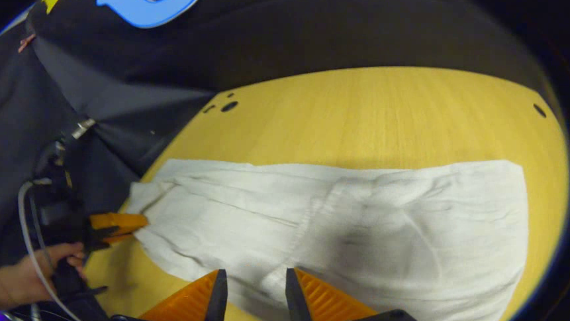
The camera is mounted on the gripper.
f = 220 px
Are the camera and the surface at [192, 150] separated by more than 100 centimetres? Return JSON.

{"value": false}

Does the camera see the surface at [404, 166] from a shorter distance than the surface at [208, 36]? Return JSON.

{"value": true}

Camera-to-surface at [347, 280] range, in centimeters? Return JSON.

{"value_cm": 15.6}

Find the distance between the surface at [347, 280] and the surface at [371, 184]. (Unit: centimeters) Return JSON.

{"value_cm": 11.8}

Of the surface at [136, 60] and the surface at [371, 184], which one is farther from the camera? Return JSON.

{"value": "surface at [136, 60]"}

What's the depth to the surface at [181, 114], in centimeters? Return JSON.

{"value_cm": 69.7}

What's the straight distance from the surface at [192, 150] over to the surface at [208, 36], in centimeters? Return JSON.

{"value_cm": 34.7}

